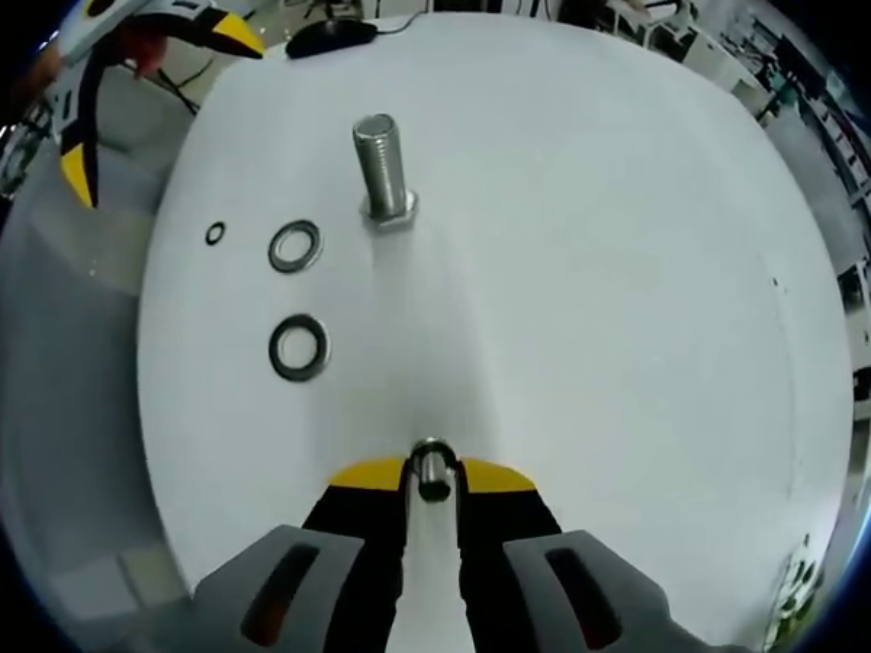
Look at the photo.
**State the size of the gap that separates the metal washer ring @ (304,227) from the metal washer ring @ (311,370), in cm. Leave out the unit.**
2.6

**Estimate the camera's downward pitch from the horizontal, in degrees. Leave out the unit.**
76

